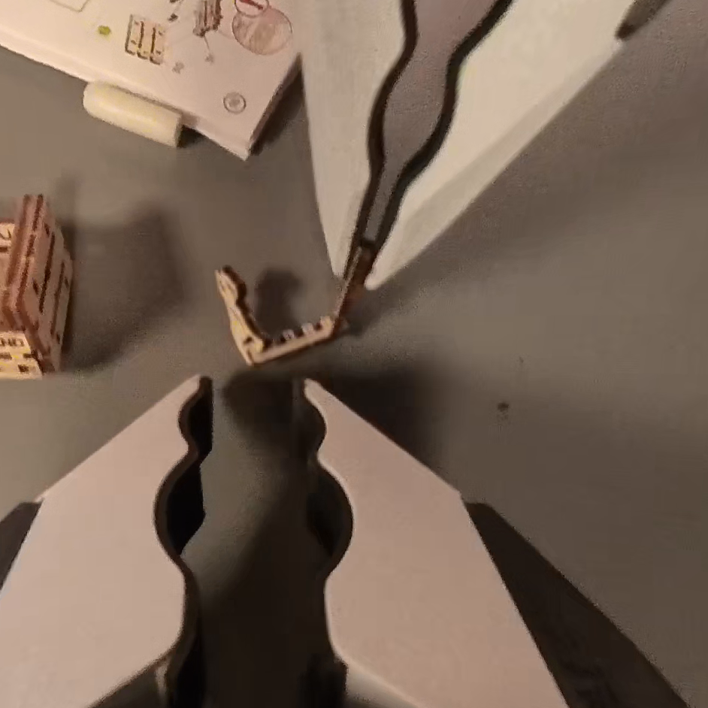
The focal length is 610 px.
the spot at pixel <228, 328> camera range - 165 millimeters.
the spot at pixel <282, 83> camera depth - 193 millimeters.
the cream-coloured stick located at <134, 110> depth estimate - 177 millimeters.
Distance (the cream-coloured stick located at <134, 110>, the spot at pixel <692, 565>) - 196 millimeters.
